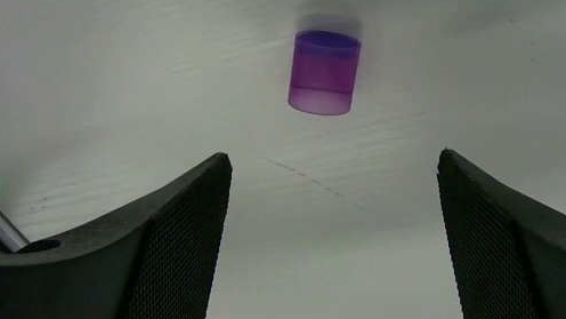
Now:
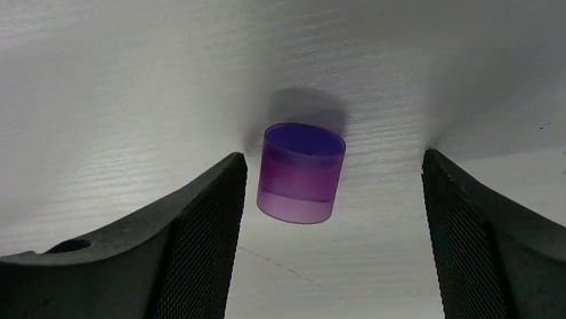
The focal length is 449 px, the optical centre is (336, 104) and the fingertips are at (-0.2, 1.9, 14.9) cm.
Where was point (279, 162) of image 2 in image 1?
[308, 56]
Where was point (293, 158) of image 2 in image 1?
[321, 51]
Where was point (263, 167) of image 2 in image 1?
[293, 65]
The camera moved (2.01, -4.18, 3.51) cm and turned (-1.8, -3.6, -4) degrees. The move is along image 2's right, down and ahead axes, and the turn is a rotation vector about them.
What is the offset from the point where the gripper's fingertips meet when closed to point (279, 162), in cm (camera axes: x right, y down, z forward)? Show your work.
Match in image 1: (308, 56)
Lens distortion: small
Without the rotation = (308, 56) rotated by (1.8, 3.6, 4) degrees = (340, 41)
Shift in y = 41 - 162 = -121 px
Pixels from centre = 41 - 104 = -63 px
Depth = (focal length · move down - pixels from centre · move ahead) / shift = (449 · (-4.18) - (-63) · 3.51) / (-121) = (-1876.82 - (-221.13)) / (-121) = -1655.69 / (-121) = 13.7 cm
Right of the camera = (x - centre x) · depth / focal length = (279 - 336) · 13.7 / 449 = -1.7 cm
Down from the camera = (y - centre y) · depth / focal length = (162 - 104) · 13.7 / 449 = 1.8 cm
From the fingertips = (right, down, depth) - fingertips = (-1.7, 1.8, 13.7) - (-0.2, 1.9, 14.9) = (-1.5, -0.1, -1.2) cm
Would closing now pinch that exact spot? maybe
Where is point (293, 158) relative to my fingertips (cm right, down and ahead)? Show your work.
Match in image 1: (321, 51)
Lens distortion: small
Without the rotation = (321, 51) rotated by (1.8, 3.6, 4) degrees = (353, 37)
Shift in y = 37 - 158 = -121 px
Pixels from centre = 37 - 104 = -67 px
Depth = (focal length · move down - pixels from centre · move ahead) / shift = (449 · (-4.18) - (-67) · 3.51) / (-121) = (-1876.82 - (-235.17)) / (-121) = -1641.65 / (-121) = 13.6 cm
Right of the camera = (x - centre x) · depth / focal length = (293 - 336) · 13.6 / 449 = -1.3 cm
Down from the camera = (y - centre y) · depth / focal length = (158 - 104) · 13.6 / 449 = 1.6 cm
From the fingertips = (right, down, depth) - fingertips = (-1.3, 1.6, 13.6) - (-0.2, 1.9, 14.9) = (-1.1, -0.3, -1.3) cm
Would closing now pinch that exact spot? maybe
